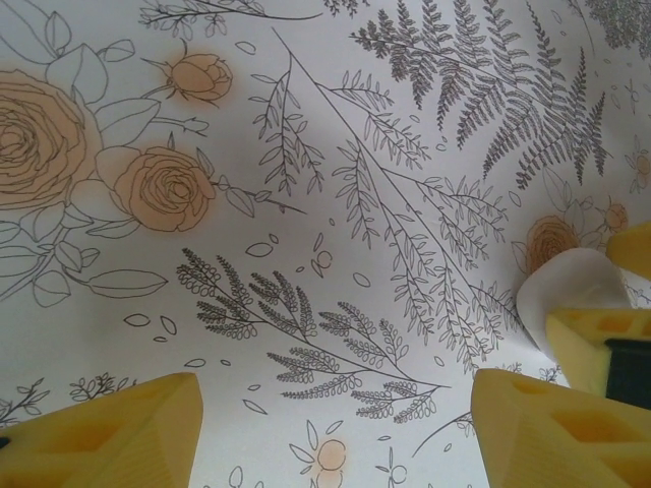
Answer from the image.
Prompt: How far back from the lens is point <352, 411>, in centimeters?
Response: 14.1 cm

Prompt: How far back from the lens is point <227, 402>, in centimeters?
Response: 12.4 cm

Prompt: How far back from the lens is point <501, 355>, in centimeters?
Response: 17.2 cm

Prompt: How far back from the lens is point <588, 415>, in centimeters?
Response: 6.6 cm

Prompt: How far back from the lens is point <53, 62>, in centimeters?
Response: 11.3 cm

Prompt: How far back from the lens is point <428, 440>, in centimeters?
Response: 15.3 cm

